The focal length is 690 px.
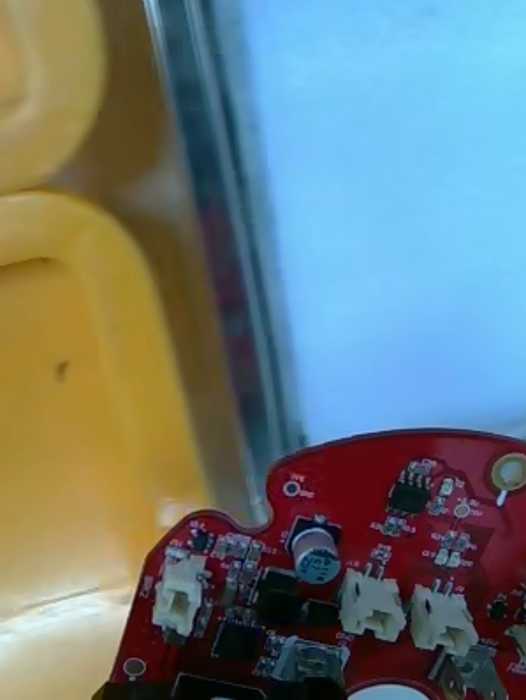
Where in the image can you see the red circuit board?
(405, 535)

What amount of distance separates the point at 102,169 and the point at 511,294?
0.481 feet

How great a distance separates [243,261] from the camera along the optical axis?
224 millimetres

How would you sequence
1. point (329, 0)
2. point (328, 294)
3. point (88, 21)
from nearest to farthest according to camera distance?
1. point (88, 21)
2. point (329, 0)
3. point (328, 294)

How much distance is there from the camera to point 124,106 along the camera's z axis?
20.4 centimetres

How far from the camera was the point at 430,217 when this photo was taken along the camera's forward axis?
23.5 centimetres

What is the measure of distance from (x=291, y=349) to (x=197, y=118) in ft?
0.272

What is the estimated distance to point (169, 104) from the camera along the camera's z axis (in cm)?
19.8

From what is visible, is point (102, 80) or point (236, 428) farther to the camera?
point (236, 428)

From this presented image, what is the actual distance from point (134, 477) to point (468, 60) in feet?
0.581

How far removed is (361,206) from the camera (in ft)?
0.752

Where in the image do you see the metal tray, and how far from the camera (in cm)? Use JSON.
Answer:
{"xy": [208, 183], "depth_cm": 20.9}

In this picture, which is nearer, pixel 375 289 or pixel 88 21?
pixel 88 21

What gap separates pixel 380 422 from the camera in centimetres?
25.8

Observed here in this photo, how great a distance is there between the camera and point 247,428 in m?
0.240

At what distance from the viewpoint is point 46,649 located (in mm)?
264

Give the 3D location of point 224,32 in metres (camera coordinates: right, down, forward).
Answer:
(-0.011, -0.092, 0.204)

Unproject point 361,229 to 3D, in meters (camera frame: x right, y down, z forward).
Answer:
(0.032, -0.039, 0.232)

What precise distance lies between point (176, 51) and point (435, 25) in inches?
3.20
